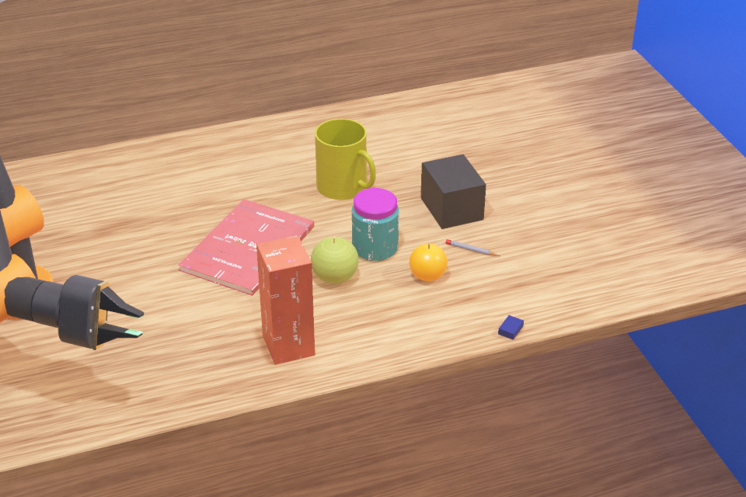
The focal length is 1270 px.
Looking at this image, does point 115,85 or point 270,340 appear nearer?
point 270,340

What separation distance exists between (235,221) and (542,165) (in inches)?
22.74

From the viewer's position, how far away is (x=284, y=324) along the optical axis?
188.0cm

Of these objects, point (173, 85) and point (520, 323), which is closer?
point (520, 323)

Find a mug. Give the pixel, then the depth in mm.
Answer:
(342, 159), 2202 mm

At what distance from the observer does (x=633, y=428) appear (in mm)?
2752

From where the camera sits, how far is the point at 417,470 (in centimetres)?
265.5

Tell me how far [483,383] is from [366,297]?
34.73 inches

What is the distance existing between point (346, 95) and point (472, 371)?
1.23 m

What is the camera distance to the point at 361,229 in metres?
2.08

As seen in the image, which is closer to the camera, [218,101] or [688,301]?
[688,301]

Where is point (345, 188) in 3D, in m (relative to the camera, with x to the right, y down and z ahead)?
(-0.049, -0.106, 2.241)

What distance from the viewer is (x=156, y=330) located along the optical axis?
6.507 ft

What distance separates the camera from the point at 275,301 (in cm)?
184.6

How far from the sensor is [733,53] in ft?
7.65

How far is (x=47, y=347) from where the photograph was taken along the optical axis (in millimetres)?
1952

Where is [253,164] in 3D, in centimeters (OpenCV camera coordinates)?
(-21.9, -15.5, 234.2)

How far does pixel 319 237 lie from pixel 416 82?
5.895 feet

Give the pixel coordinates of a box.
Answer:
[286,299]
